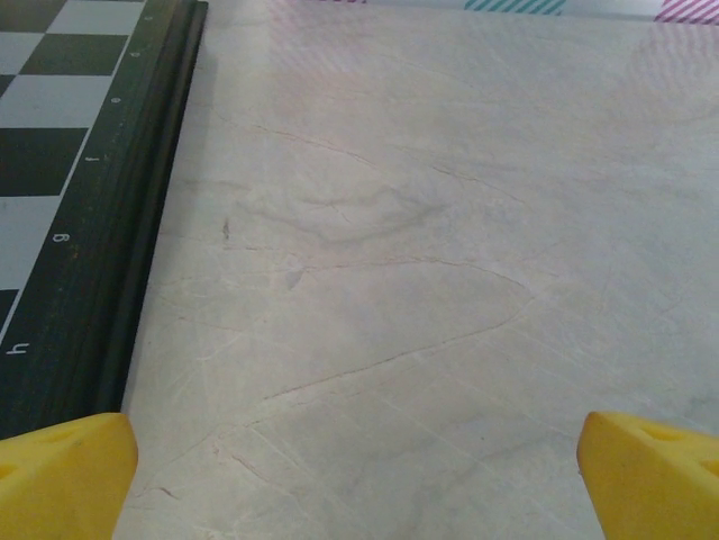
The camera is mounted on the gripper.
the bare bench @ (449, 225) → the chessboard @ (67, 169) length (meters) ... 0.160
the bare bench @ (449, 225) distance from viewpoint (meters) ... 0.212
d(point (267, 264), point (701, 389)) (meters) ... 0.178
point (701, 389) observed depth (meters) ... 0.167
point (90, 19) compared to the chessboard @ (67, 169), nearer ... chessboard @ (67, 169)
point (46, 188) ↔ point (145, 55) distance (meters) ... 0.097
point (715, 360) to point (546, 471) straight line (meters) ... 0.092
point (145, 55) distance to camera (meters) ... 0.213
